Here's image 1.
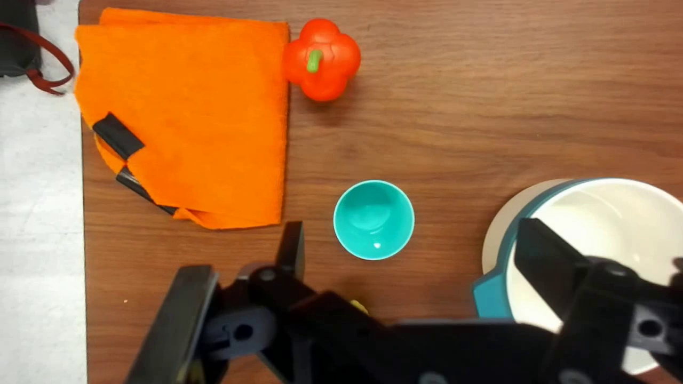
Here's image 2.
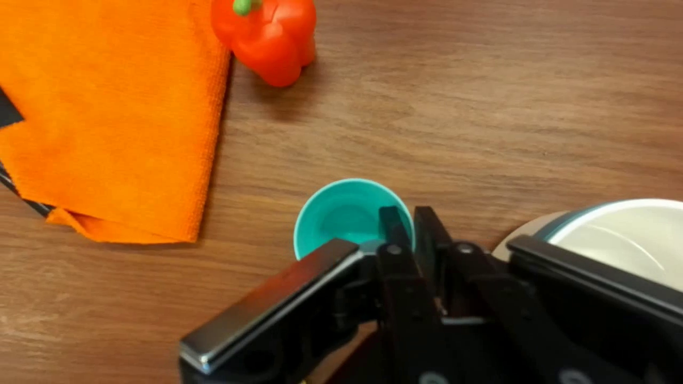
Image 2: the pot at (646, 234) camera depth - 0.202 m.
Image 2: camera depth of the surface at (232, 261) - 0.232 m.
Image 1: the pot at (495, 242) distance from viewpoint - 0.281 m.
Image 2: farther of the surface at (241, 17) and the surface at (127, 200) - The surface at (127, 200).
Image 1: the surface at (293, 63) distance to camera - 0.245 m.
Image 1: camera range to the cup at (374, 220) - 0.313 m.
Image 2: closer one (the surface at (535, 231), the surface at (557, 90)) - The surface at (535, 231).
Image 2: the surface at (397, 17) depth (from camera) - 0.243 m.
